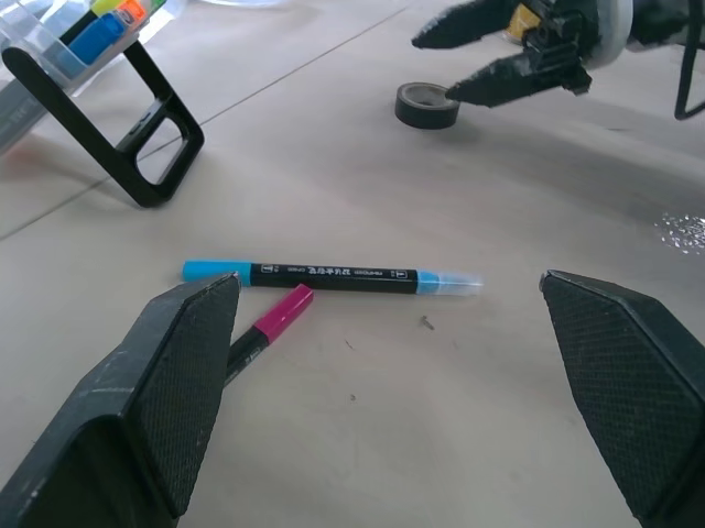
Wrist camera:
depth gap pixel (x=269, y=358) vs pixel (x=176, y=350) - 11.5 cm
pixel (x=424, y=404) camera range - 17.1 cm
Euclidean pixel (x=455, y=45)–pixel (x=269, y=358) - 27.9 cm
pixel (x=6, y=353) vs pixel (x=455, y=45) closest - pixel (x=6, y=353)
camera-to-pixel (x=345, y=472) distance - 15.0 cm
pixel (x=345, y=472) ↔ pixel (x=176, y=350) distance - 10.5 cm
